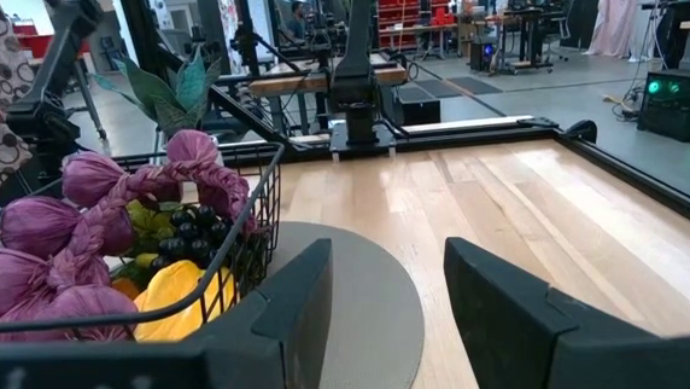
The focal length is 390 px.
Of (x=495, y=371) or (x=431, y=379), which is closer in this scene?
(x=495, y=371)

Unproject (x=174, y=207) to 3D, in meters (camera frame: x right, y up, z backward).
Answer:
(-0.161, -0.012, -0.372)

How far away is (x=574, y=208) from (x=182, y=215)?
0.464 meters

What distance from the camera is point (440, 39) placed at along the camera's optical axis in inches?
212.74

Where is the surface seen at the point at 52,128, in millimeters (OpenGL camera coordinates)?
(-574, 129, -773)

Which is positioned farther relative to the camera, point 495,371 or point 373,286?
point 373,286

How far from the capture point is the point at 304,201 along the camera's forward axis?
1.974 ft

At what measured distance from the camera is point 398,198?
57.5cm

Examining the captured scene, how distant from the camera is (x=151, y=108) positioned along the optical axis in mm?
629

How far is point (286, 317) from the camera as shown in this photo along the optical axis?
64mm

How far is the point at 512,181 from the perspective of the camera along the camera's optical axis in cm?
58.6

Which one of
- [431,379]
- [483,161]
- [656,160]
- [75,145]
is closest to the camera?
[431,379]

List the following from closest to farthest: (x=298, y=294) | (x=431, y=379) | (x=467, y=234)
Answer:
(x=298, y=294) < (x=431, y=379) < (x=467, y=234)

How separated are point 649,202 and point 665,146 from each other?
9.963 feet

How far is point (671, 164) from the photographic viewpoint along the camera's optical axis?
2454mm

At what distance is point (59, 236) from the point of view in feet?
0.910

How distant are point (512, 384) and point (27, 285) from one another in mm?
288

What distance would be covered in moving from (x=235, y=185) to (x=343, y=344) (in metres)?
0.173

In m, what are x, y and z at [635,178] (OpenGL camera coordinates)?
(0.410, 0.023, -0.526)

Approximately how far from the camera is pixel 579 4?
524.1 centimetres

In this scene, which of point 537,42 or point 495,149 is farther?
point 537,42

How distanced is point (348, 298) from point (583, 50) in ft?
21.464

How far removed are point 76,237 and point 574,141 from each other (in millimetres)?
727
